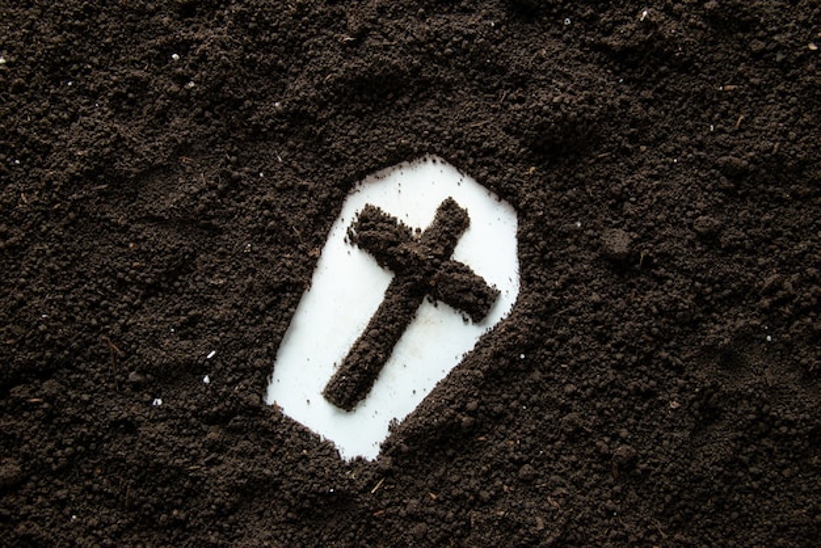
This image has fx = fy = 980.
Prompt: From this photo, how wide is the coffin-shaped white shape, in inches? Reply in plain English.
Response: Around 3.7 inches across.

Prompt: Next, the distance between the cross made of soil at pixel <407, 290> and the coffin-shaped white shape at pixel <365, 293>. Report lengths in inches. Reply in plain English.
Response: Just about 0.9 inches.

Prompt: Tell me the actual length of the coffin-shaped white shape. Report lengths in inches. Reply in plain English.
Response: Around 6.3 inches long.

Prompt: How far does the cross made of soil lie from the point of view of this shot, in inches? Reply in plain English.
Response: Depth: 20.8 inches.

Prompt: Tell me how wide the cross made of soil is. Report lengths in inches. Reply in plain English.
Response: About 3.2 inches across.

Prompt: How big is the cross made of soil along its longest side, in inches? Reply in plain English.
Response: 5.0 inches end to end.

